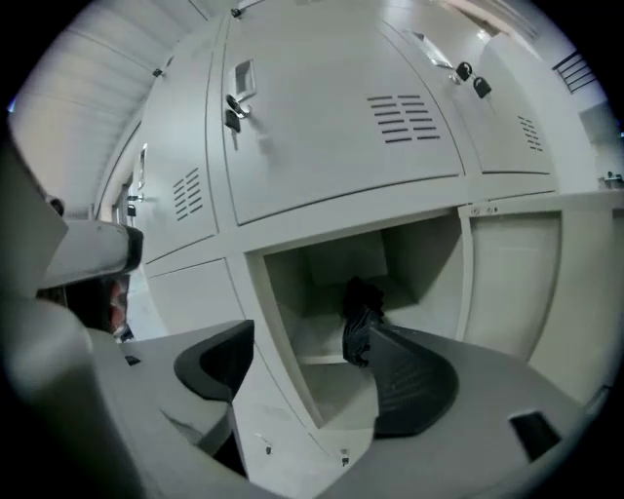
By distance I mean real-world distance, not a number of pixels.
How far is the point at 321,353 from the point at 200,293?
0.752 feet

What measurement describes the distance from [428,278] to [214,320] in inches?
14.82

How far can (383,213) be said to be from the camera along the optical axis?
0.418 ft

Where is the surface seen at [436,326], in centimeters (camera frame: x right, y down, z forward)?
(22.2, 14.2, 20.1)

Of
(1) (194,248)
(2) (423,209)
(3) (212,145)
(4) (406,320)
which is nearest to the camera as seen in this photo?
(2) (423,209)

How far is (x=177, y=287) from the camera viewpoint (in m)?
0.198

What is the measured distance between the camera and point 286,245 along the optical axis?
0.521 feet

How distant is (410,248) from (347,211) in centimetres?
25.3

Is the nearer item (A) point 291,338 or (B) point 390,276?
(A) point 291,338

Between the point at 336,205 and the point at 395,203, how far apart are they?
55mm

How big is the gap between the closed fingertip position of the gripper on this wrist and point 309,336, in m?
0.232

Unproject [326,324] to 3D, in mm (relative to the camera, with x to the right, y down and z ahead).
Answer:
(31, 179, 325)

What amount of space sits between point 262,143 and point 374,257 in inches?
19.59

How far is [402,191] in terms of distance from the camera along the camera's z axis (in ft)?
0.396

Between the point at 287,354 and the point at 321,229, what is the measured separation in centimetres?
19.1

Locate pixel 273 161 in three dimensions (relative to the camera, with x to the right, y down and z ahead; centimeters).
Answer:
(-4.1, -9.0, 13.8)

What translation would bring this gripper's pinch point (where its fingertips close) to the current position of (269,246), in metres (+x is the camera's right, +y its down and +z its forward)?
(-0.039, -0.055, 0.047)

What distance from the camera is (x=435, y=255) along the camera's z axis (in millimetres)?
206

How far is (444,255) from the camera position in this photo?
18.1cm

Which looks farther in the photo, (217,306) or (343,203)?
(217,306)

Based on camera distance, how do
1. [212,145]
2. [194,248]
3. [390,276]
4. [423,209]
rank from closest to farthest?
[423,209], [212,145], [194,248], [390,276]

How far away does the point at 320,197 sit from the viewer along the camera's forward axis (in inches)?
5.35

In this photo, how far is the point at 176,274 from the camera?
193 mm

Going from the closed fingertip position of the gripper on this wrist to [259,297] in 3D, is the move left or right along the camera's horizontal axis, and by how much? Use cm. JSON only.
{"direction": "left", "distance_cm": 5.8}

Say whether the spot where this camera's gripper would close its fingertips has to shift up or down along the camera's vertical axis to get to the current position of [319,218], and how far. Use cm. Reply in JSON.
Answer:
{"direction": "up", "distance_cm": 8.1}

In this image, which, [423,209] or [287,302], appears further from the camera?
[287,302]

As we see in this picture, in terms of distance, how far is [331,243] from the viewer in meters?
0.538
